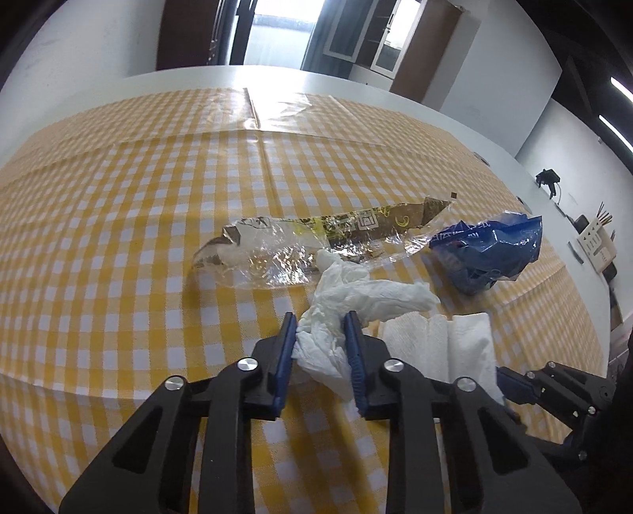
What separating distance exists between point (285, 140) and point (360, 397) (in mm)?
278

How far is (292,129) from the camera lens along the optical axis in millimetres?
290

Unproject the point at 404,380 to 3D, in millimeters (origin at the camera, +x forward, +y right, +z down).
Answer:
(69, 27, 38)

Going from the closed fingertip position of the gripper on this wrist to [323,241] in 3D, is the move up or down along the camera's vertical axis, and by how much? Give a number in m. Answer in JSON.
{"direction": "up", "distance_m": 0.048}

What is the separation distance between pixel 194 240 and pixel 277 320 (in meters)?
0.08

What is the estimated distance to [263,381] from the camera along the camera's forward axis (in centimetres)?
7.3

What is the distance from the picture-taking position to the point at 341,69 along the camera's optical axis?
2309mm

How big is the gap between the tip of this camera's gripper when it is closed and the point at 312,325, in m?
0.02

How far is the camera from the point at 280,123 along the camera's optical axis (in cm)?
29.4

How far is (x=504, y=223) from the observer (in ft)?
0.48

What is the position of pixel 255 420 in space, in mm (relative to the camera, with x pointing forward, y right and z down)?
(96, -31, 76)

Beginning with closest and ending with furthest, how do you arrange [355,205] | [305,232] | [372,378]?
1. [372,378]
2. [305,232]
3. [355,205]

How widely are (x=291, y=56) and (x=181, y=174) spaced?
331.9 cm

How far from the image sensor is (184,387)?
0.209ft

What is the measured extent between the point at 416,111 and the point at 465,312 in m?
0.79

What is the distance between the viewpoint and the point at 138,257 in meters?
0.13

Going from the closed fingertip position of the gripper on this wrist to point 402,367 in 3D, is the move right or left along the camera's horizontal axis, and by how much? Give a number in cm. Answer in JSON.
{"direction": "right", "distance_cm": 2.8}

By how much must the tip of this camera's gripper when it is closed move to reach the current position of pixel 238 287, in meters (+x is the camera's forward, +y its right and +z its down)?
(0.007, -0.048, -0.020)

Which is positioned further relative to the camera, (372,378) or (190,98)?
(190,98)

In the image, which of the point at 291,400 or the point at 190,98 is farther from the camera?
the point at 190,98

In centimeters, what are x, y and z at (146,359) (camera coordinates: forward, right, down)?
(9.6, -9.1, 5.1)

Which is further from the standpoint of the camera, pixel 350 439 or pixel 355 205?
pixel 355 205

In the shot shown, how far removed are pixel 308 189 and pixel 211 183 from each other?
87mm

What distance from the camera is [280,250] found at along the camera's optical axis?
0.497ft

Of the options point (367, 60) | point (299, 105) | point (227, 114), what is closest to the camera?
point (227, 114)

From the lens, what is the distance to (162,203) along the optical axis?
0.16 m

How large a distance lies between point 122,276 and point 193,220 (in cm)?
6.7
